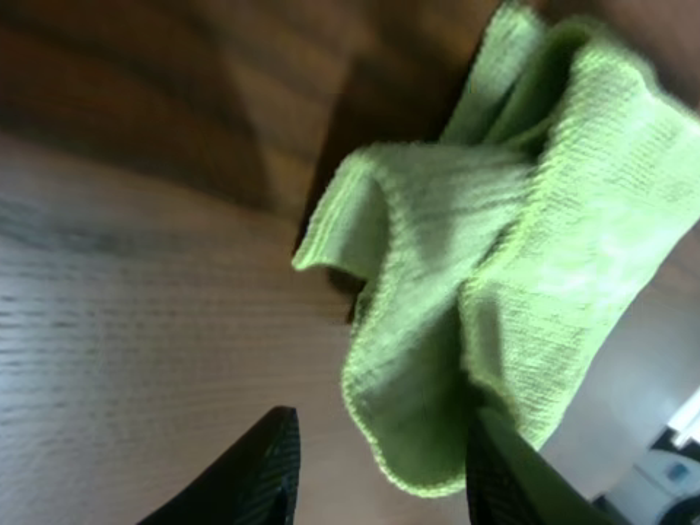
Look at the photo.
Prompt: What's the depth of the surface at (299,308) in this frame?
Response: 5.5in

Prompt: What's the distance from my viewpoint to the surface at (343,54)?
Response: 4.0in

Prompt: What's the distance from my viewpoint to the surface at (43,463)?
Response: 4.8in

Prompt: Any idea how far the surface at (553,59) is from the surface at (43,463)?
Response: 6.5in

Prompt: The surface at (343,54) is how far from the surface at (279,411)?
Response: 2.9in

Prompt: If you stretched a string from the surface at (540,340) straight to the surface at (299,308), how long would it be?
Response: 3.0in

Prompt: Find the depth of the surface at (553,59).
Response: 4.7in

